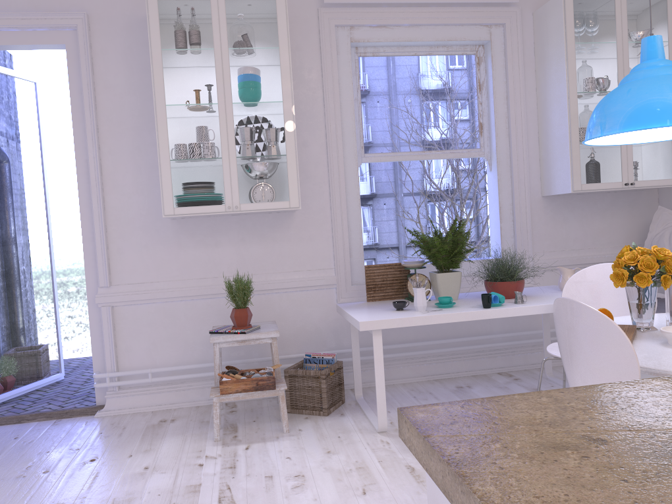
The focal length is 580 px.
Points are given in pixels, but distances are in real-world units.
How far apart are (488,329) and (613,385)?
3.36m

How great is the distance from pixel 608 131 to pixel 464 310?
47.7 inches

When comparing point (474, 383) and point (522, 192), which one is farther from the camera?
point (522, 192)

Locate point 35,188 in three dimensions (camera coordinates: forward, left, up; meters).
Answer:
(4.55, 2.34, 0.50)

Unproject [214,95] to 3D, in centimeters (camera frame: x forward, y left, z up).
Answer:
(346, 72, 93)

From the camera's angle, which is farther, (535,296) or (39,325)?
(39,325)

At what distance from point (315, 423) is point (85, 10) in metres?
2.93

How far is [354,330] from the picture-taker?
372 cm

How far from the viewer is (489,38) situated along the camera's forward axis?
13.7 ft

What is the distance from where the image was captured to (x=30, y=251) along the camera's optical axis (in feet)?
14.7

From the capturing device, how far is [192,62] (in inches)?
135

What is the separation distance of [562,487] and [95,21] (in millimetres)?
3959

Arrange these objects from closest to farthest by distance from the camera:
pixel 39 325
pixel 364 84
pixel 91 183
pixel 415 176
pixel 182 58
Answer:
pixel 182 58 < pixel 91 183 < pixel 364 84 < pixel 39 325 < pixel 415 176

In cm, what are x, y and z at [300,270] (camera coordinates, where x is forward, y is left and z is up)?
(398, 24, -13)

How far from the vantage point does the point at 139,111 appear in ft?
12.4

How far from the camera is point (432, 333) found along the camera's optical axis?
4.15 metres

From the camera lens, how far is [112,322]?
148 inches

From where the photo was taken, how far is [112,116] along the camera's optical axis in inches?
148

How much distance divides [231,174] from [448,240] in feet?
4.49

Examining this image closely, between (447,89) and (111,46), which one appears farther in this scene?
(447,89)

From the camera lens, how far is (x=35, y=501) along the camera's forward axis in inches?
101

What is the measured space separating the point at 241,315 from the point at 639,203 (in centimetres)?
307

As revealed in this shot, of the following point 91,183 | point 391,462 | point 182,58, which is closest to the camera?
point 391,462
